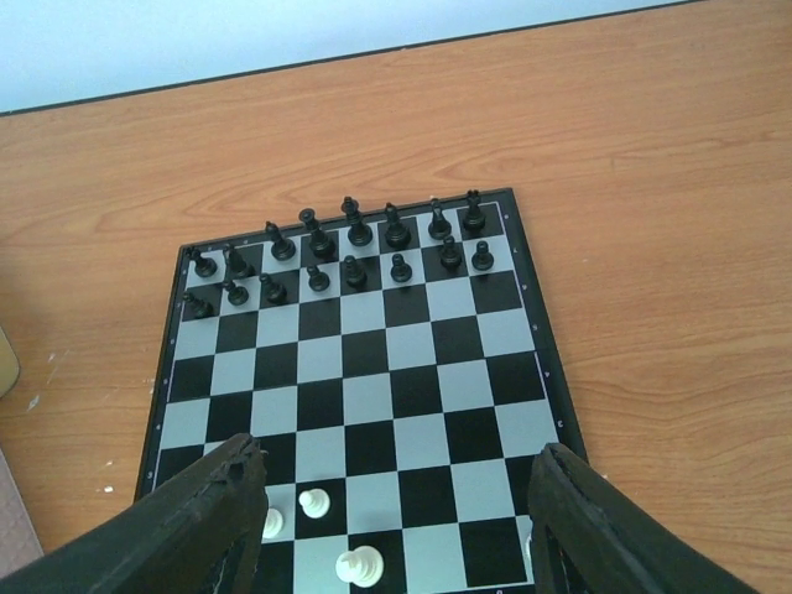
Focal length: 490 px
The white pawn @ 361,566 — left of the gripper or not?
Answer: Yes.
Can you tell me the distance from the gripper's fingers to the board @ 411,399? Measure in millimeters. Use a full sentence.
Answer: The board @ 411,399 is located 216 millimeters from the end effector's fingertips.
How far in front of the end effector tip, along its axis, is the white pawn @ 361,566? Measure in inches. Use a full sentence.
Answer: The forward offset of the white pawn @ 361,566 from the gripper's fingertips along the approach axis is 3.5 inches.
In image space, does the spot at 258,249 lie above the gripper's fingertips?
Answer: Yes.
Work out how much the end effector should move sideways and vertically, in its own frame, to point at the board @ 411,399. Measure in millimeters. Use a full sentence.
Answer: To line the gripper up with the board @ 411,399 in its own frame, it should move 6 millimeters right and 129 millimeters down.
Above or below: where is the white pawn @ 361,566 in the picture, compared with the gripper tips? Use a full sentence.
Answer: In the picture, the white pawn @ 361,566 is below the gripper tips.
